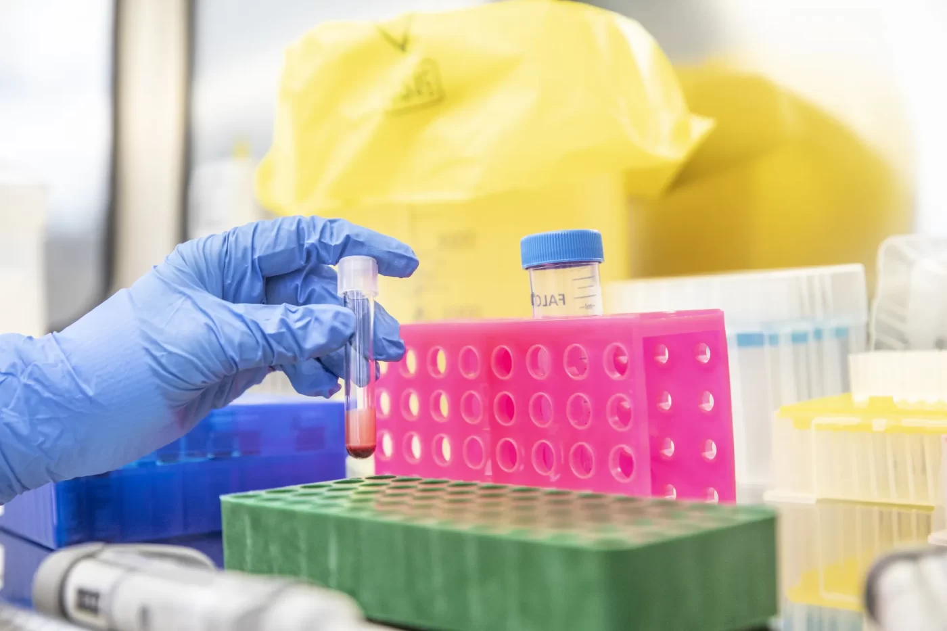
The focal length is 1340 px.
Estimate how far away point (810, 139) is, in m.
0.775
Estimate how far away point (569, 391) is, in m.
0.525
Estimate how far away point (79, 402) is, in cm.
54.9
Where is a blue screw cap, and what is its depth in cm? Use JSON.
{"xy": [561, 247], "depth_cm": 56.3}
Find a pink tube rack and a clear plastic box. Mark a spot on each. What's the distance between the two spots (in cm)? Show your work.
Pink tube rack: pixel (565, 404), depth ≈ 52.7 cm
Clear plastic box: pixel (768, 342), depth ≈ 68.8 cm
Offset across the image ≈ 11.7 cm
Depth offset = 68.8 - 52.7 = 16.1 cm
Straight-line distance = sqrt(offset across the image^2 + depth offset^2) = sqrt(11.7^2 + 16.1^2) = 19.9 cm
